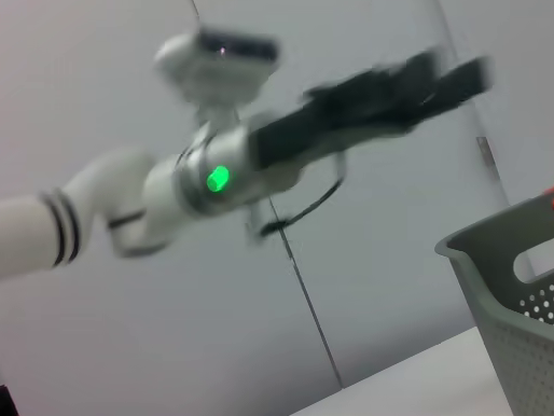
Is distance camera to the surface at (226, 299) smaller than 40 cm? Reply YES or NO.
NO
What's the camera's distance to the surface at (368, 329)?
approximately 88.4 cm
How far away from the viewer does the surface at (188, 281) sit?
approximately 87.1 cm
The surface at (255, 245) — depth?
approximately 86.8 cm
does the surface at (12, 161) exceed 50 cm in distance from the camera
Reply YES or NO.
YES
From the surface at (12, 161), how far is the surface at (226, 299)?
approximately 32.4 cm
How far into the scene is the surface at (391, 337), counting from the camera?
approximately 88.6 cm
